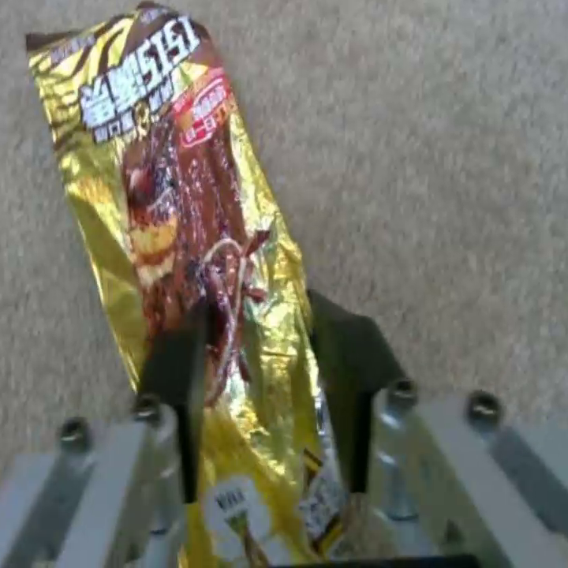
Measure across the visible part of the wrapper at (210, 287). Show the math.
True size ≈ 6.2 cm
Endpoints: (110, 319), (300, 259)
Size in pixels = √((300 − 110)² + (319 − 259)²) = 199 px
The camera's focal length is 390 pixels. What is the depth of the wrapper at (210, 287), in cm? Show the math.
Distance from the camera = focal length × true size / size in pixels = 390 × 6.2 / 199 = 12.2 cm
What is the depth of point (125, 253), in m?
0.126
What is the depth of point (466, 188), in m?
0.150
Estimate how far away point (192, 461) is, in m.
0.088
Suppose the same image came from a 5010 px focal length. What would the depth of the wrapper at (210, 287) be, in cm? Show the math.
Distance from the camera = focal length × true size / size in pixels = 5010 × 6.2 / 199 = 156.1 cm
